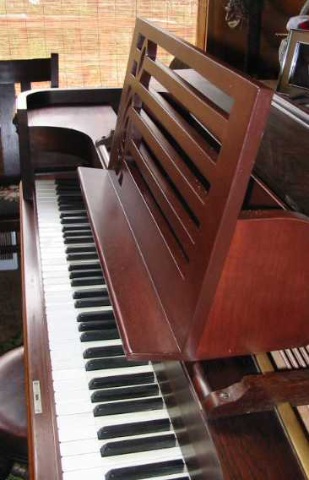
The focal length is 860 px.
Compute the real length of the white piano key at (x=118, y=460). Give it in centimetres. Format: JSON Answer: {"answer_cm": 14.3}
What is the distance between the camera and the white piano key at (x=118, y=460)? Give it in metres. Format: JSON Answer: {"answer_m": 1.025}
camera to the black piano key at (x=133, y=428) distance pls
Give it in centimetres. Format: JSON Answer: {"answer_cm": 105.9}
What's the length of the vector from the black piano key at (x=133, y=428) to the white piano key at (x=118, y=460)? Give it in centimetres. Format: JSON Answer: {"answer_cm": 4.8}
